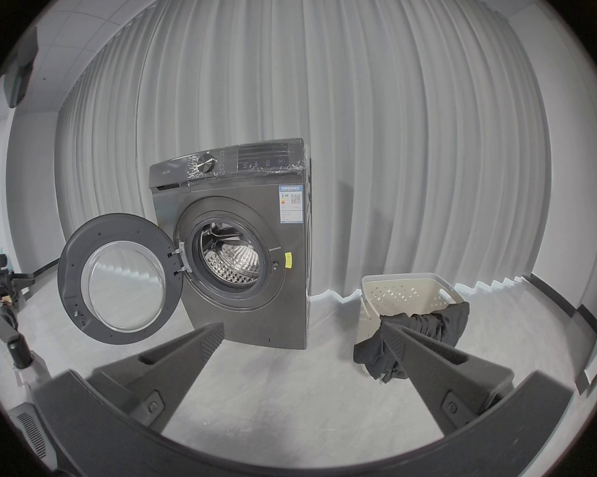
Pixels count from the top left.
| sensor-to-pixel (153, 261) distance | 0.48 metres. |
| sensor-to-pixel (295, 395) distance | 0.50 metres. |
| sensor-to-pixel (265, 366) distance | 0.63 metres. |
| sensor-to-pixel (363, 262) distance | 1.04 metres. |
